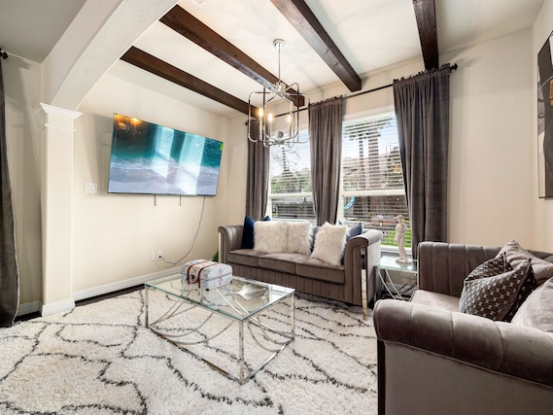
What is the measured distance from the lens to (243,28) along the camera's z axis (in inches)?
89.9

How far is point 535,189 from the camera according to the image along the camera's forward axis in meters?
2.21

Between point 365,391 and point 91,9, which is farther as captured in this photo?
point 91,9

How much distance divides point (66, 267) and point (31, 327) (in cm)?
57

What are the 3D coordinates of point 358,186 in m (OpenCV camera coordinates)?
(1.06, -0.28, 3.27)

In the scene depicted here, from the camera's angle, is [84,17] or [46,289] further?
[46,289]

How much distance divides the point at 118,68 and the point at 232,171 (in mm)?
2094

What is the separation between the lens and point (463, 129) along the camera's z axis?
255 cm

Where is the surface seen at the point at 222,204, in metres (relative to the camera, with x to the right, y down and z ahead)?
(-0.95, -0.05, 4.48)

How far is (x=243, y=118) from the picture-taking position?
4328mm

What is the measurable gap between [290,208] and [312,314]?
1863 millimetres

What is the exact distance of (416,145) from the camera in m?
2.69

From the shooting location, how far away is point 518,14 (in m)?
2.09

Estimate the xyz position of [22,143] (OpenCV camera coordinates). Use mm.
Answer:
(-2459, -623, 2514)

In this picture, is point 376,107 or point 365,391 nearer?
point 365,391

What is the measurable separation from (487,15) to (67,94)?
370cm

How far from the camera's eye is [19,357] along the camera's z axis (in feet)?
5.72

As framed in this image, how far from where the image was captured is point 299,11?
6.33ft

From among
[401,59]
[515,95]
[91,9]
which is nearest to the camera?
[91,9]

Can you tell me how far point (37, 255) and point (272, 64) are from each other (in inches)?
125

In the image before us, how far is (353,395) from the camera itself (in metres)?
1.37

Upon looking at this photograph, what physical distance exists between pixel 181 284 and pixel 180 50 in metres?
2.32

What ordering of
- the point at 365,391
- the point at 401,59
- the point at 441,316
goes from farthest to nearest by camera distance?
the point at 401,59 → the point at 365,391 → the point at 441,316
